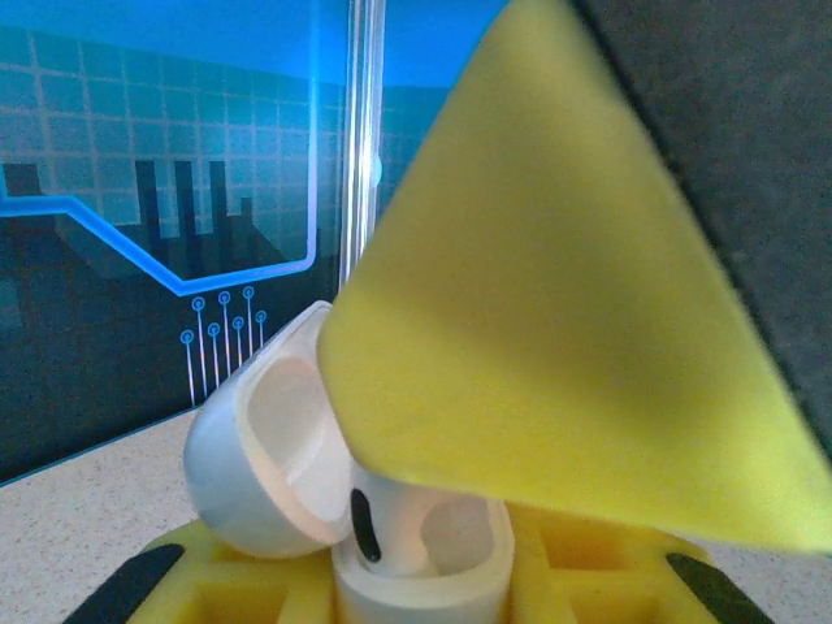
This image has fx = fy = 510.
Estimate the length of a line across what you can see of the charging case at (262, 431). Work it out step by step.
Real span ≈ 2.2 cm
Endpoints: (252, 357), (280, 556)
Span in the image = √((280 - 252)² + (556 - 357)²) = 201 px
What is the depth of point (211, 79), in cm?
56.7
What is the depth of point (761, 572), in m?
0.441
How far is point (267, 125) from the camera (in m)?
0.639
